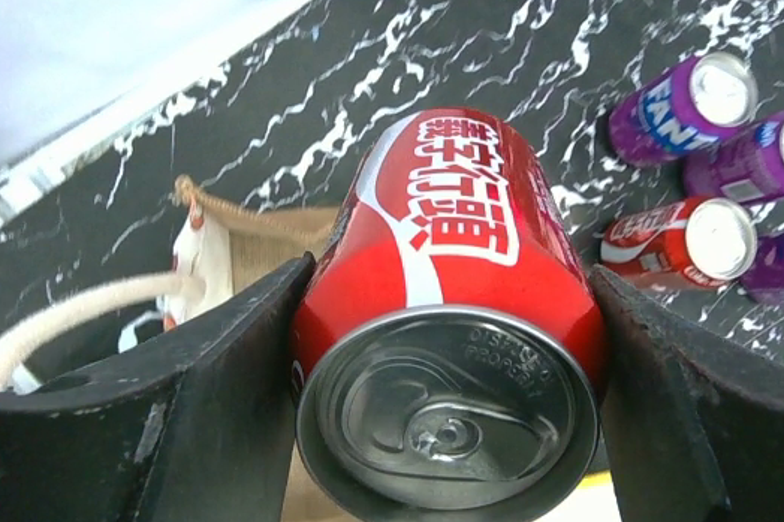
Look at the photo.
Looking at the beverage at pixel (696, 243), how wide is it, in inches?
about 2.4 inches
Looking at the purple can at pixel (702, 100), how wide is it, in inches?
about 2.3 inches
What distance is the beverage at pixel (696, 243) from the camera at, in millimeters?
about 381 millimeters
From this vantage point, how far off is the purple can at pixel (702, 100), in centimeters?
about 40.3 centimeters
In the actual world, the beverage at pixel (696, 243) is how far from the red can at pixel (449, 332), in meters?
about 0.324 meters
